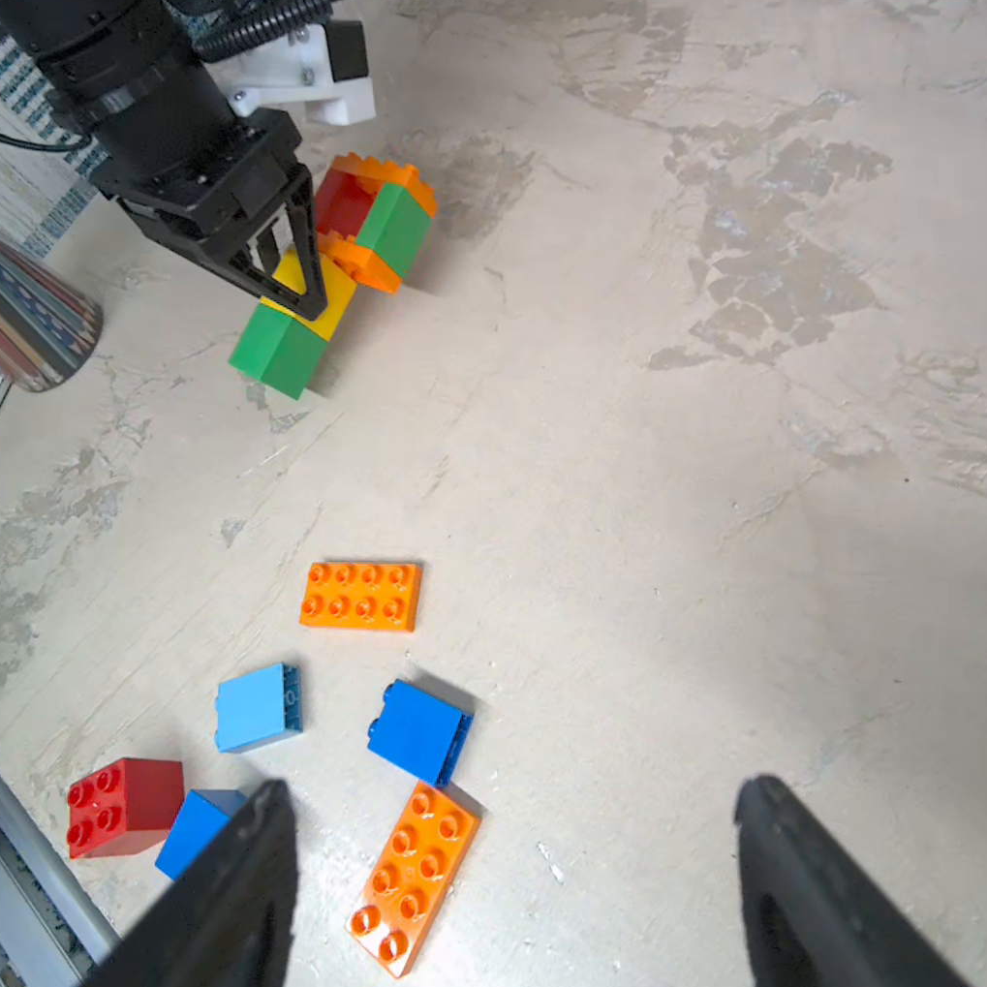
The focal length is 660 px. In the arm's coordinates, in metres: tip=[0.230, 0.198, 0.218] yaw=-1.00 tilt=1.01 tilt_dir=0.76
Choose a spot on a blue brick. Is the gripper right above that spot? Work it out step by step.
Blue brick: at (421, 727)
Going straight down, the gripper lands at: (667, 844)
Gap right in the image ≈ -0.106 m
Gap up in the image ≈ 0.044 m
Image right, in the arm's axes = (cos(yaw), sin(yaw)) = (cos(-1.00), sin(-1.00)) = (0.540, -0.841)
Image up, in the arm's axes = (-sin(yaw), cos(yaw)) = (0.841, 0.540)
Move = gap right × image right + gap up × image up = -0.106 × (0.540, -0.841) + 0.044 × (0.841, 0.540) = (-0.020, 0.113) m
Goal = tip + move = (0.230, 0.198) + (-0.020, 0.113) = (0.210, 0.311) m
Distance to move = √((-0.020)² + 0.113²) = 0.115 m
Lined up (within 0.02 m)? 0.115 ≥ 0.02, so no
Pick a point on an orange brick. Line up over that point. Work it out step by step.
Orange brick: at (434, 832)
Going straight down, the gripper lands at: (667, 844)
Gap right in the image ≈ -0.101 m
Gap up in the image ≈ 0.004 m
Image right, in the arm's axes = (cos(yaw), sin(yaw)) = (cos(-1.00), sin(-1.00)) = (0.540, -0.841)
Image up, in the arm's axes = (-sin(yaw), cos(yaw)) = (0.841, 0.540)
Move = gap right × image right + gap up × image up = -0.101 × (0.540, -0.841) + 0.004 × (0.841, 0.540) = (-0.051, 0.087) m
Goal = tip + move = (0.230, 0.198) + (-0.051, 0.087) = (0.179, 0.285) m
Distance to move = √((-0.051)² + 0.087²) = 0.101 m
Already lined up (within 0.02 m)? 0.101 ≥ 0.02, so no
